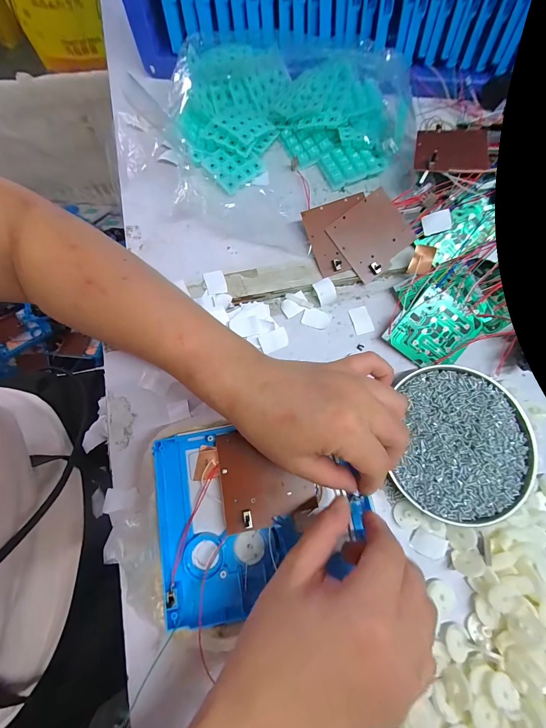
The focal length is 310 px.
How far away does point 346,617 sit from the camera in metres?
0.146

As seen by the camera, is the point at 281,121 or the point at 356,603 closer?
the point at 356,603

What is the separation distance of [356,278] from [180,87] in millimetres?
269

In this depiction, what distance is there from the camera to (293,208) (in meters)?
0.357

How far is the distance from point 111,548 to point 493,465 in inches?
12.43

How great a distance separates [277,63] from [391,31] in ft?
0.480

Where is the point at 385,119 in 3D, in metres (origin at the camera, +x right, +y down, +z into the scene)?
(0.132, -0.287, 0.359)

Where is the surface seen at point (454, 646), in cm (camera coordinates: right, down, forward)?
(14.4, 22.4, 24.2)

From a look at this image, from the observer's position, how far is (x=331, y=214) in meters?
0.325

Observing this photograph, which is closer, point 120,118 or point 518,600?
point 518,600

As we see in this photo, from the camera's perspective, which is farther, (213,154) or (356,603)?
(213,154)

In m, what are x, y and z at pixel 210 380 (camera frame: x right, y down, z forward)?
(-0.041, 0.011, 0.201)

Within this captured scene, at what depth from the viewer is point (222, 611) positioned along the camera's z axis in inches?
8.80

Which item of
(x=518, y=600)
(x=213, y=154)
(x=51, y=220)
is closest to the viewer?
(x=51, y=220)

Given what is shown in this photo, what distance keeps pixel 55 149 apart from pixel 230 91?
920 millimetres

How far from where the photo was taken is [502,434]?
272mm

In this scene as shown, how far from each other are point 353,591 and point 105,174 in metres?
1.364

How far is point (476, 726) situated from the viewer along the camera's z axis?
22.1cm

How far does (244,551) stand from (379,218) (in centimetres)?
34.2

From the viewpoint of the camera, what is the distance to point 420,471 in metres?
0.265

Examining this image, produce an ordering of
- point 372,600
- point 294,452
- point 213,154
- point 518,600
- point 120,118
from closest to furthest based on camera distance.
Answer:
point 372,600 → point 294,452 → point 518,600 → point 120,118 → point 213,154

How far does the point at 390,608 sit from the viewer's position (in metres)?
0.148

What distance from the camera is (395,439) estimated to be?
20.4 cm
